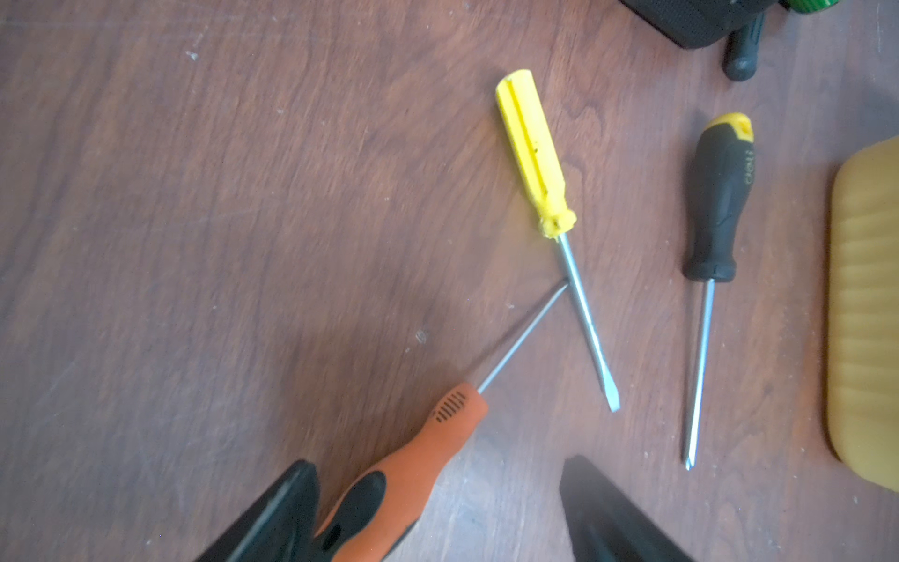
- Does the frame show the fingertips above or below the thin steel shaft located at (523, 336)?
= below
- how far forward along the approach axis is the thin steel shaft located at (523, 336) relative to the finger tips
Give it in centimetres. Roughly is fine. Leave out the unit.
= 6
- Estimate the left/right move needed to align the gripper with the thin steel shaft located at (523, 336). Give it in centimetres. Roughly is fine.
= 4 to the right
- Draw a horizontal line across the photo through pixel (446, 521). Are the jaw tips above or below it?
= above
